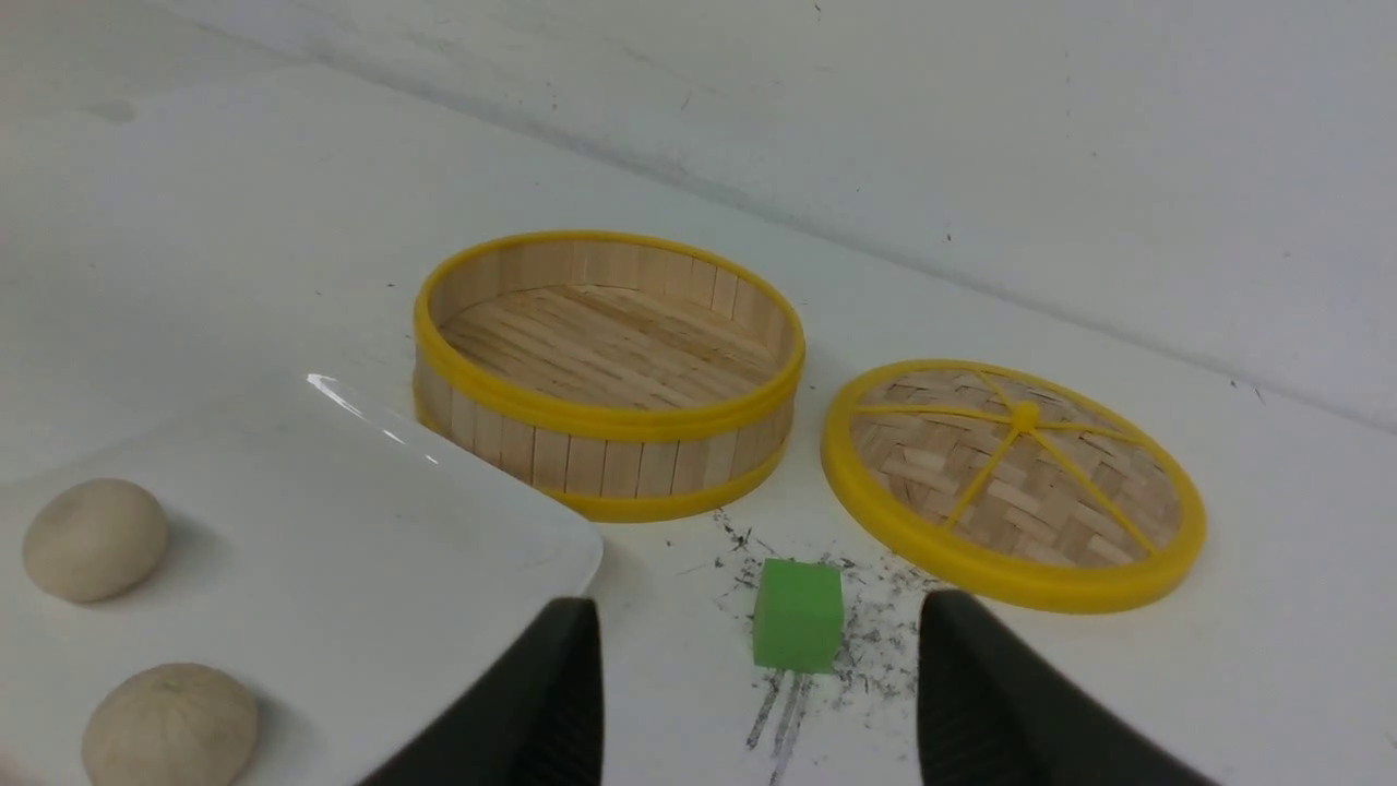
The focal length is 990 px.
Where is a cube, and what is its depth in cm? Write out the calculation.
Location: (798, 618)
Endpoints: (792, 669), (805, 563)
Apparent size = √((805 - 792)² + (669 - 563)²) = 107 px
Real size ≈ 4.7 cm
Distance = focal length × real size / apparent size = 990 × 4.7 / 107 = 43.5 cm
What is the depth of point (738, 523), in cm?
53.0
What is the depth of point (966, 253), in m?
0.828
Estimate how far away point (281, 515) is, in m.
0.474
